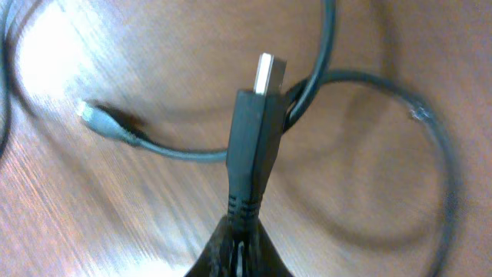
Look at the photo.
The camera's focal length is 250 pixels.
How far off is the small connector at column 98, row 120 from whoever took this picture in m? -> 0.15 m.
